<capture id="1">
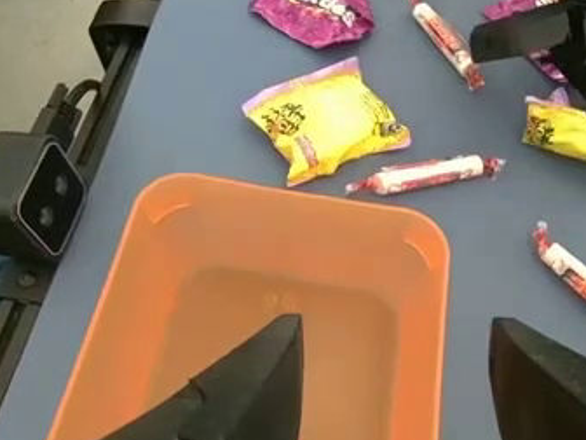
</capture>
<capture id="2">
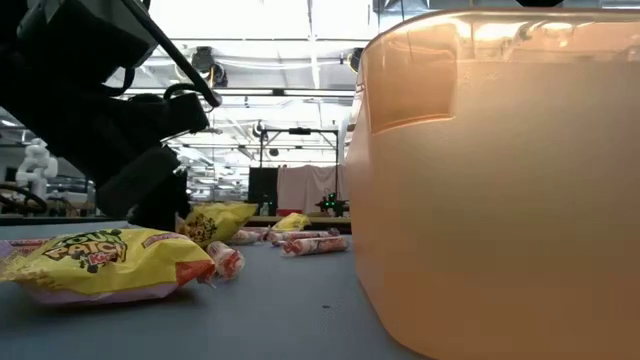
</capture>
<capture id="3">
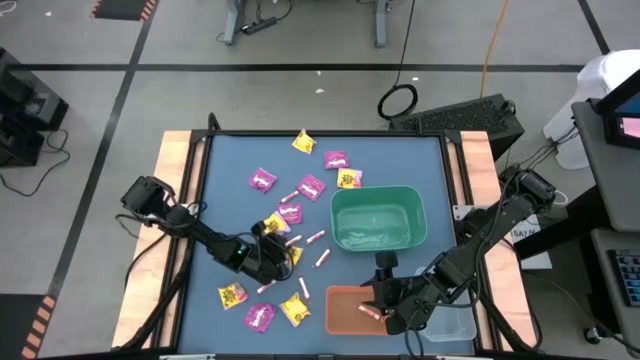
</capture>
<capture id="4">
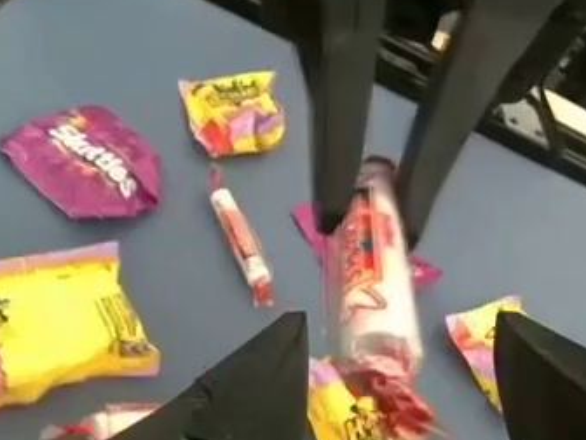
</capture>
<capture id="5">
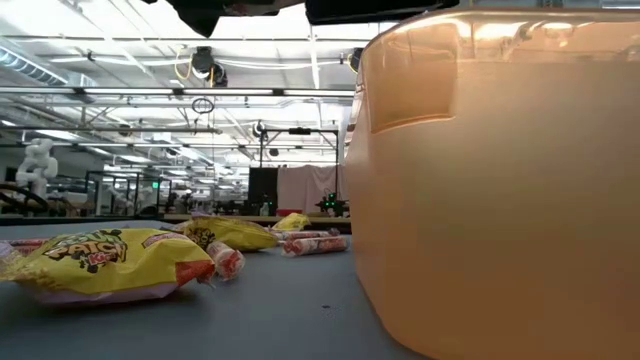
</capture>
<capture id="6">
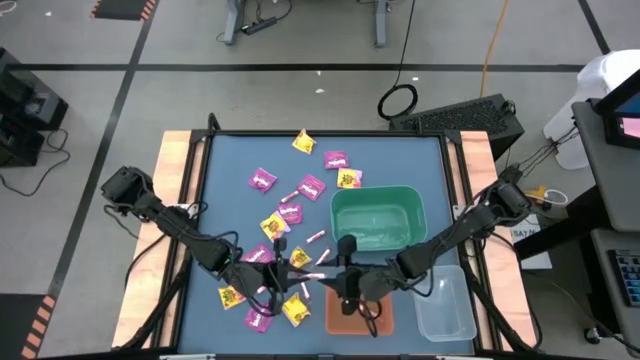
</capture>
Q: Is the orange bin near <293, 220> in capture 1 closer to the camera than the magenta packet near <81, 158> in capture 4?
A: Yes
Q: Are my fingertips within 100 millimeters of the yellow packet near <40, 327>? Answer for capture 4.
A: No
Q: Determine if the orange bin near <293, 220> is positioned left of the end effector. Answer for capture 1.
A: Yes
